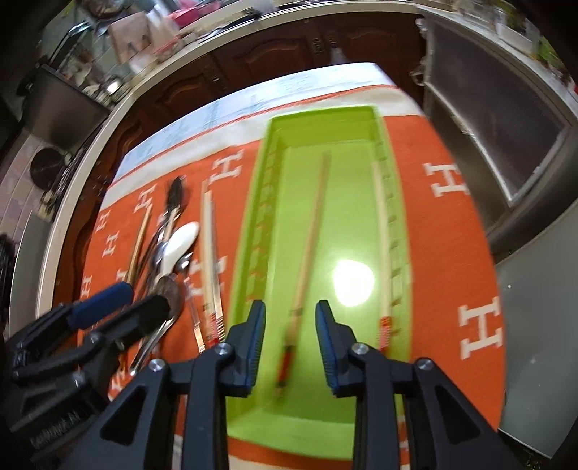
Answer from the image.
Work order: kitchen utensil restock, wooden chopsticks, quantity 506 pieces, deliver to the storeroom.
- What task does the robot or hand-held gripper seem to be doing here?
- It seems to be sorting utensils and sticks into a green bin on a table.
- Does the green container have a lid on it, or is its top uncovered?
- Its top is uncovered
- Straight-line distance, the surface at x=309, y=82 to the lime green tray at x=253, y=231?
- approx. 31.3 cm
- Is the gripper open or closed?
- Open
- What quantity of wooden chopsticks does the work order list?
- 506 pieces
